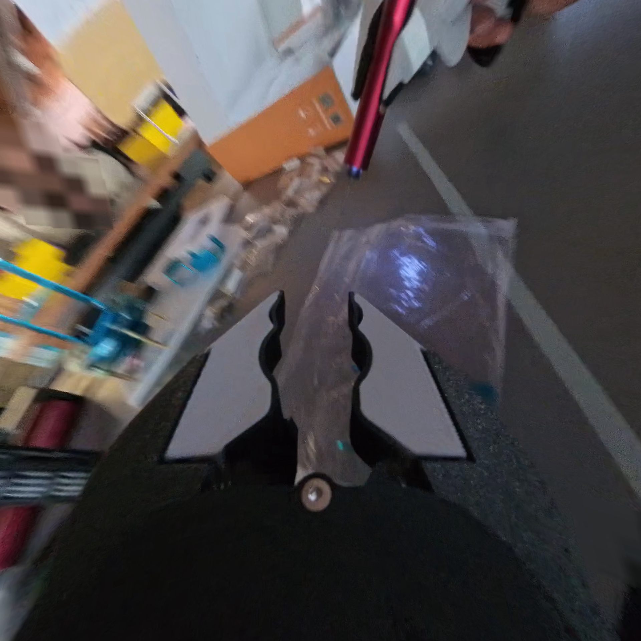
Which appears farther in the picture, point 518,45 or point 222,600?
point 518,45

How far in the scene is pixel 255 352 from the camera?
0.303 feet

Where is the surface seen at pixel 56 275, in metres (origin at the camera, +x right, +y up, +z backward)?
(-1.193, 0.203, -1.218)

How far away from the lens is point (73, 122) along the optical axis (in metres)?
4.011

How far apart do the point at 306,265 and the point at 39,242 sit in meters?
1.535

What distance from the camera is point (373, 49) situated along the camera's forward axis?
0.176 m

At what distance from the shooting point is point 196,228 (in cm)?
54.8

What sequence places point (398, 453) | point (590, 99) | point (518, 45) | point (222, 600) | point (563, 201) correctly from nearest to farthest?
point (222, 600) → point (398, 453) → point (563, 201) → point (590, 99) → point (518, 45)

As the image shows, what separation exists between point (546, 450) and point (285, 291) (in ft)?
0.837

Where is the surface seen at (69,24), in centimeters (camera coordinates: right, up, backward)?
(-78.3, 92.3, -84.0)

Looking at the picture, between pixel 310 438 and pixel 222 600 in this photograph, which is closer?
pixel 222 600

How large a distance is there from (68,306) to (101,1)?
1.029 m

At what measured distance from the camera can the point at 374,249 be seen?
26.8cm

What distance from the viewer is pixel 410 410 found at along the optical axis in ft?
0.239

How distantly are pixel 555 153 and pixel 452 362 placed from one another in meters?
0.189

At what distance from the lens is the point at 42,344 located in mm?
1637

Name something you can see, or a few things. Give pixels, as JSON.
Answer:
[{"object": "clear plastic bag", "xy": [433, 277]}]

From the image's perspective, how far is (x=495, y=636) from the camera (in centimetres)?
3.7
